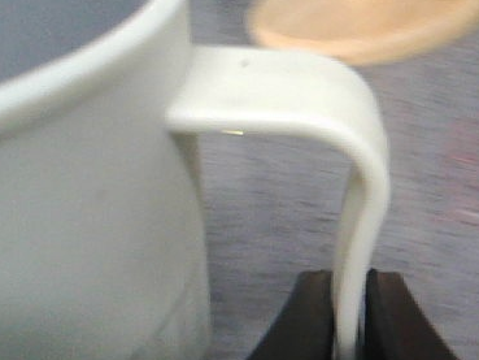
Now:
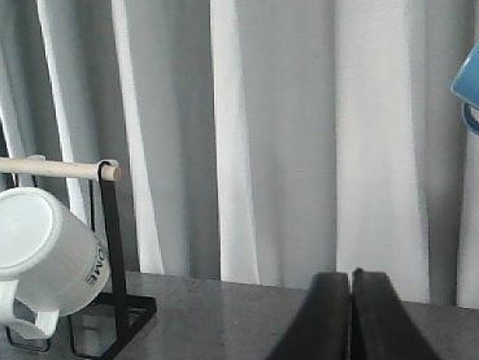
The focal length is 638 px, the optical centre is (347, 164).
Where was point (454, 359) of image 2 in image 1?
[231, 6]
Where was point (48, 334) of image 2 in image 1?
out of view
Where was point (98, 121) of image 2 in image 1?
out of view
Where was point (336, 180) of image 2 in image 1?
out of view
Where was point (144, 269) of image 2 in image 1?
out of view
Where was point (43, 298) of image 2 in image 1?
out of view
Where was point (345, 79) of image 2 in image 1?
out of view
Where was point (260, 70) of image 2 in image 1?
out of view
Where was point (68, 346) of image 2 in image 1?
out of view
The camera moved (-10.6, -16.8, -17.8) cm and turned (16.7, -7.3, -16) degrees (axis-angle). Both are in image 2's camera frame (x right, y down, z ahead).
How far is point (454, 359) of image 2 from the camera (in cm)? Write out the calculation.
Match in image 1: (231, 6)
Lens distortion: small
Corrected for the turn = (231, 6) rotated by (-16.7, 7.3, 16) degrees = (336, 180)
Disparity in y = 180 − 359 = -179 px
Pixels from centre = 180 − 164 = 16 px
Depth = (focal length × move down − pixels from centre × move ahead) ÷ disparity = (638 × (-16.8) − 16 × (-17.8)) ÷ (-179) = (-10718.4 − (-284.8)) ÷ (-179) = -10433.6 ÷ (-179) = 58.3 cm
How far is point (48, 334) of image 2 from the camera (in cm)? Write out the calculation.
Match in image 1: out of view, so can't triangulate
Estimated depth ≈ 53.9 cm
